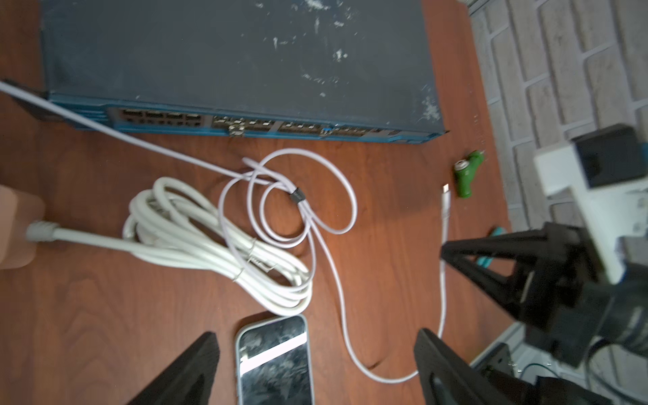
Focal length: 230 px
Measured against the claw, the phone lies left.
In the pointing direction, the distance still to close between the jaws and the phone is 8.1 centimetres.
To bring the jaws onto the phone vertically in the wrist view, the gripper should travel 13.5 centimetres down.
